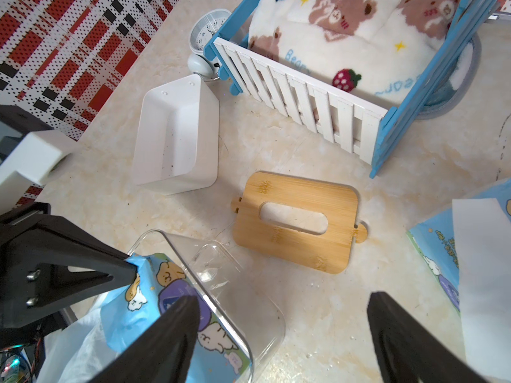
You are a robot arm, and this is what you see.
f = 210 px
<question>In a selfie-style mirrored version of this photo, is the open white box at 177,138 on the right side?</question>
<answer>yes</answer>
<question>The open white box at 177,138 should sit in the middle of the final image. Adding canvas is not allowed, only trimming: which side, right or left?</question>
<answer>right</answer>
